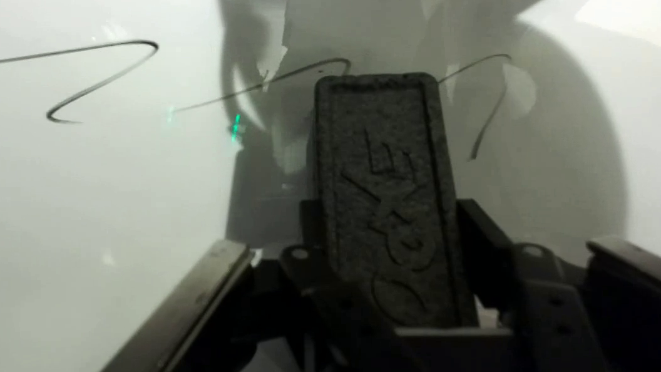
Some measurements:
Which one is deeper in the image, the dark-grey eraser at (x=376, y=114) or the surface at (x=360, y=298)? Probably the dark-grey eraser at (x=376, y=114).
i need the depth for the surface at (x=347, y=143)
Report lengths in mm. Maybe 166mm.
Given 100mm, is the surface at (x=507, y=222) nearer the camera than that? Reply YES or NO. NO
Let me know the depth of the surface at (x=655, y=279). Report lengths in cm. Its depth is about 11.3cm.
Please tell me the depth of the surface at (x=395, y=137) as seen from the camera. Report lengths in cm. 16.9cm.
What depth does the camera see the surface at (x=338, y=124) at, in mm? 170mm or so.
